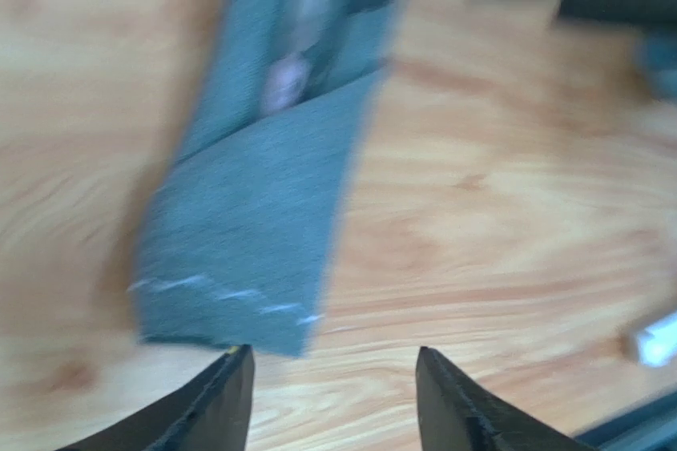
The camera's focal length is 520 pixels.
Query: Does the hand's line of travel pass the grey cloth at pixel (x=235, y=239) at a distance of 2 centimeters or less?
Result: No.
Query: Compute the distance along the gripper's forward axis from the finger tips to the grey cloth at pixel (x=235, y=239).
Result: Projected onto the approach axis, the distance from the fingertips to the grey cloth at pixel (x=235, y=239) comes to 73 millimeters.
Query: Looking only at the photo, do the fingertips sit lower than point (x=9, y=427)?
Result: No.
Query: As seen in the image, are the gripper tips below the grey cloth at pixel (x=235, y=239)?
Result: Yes.
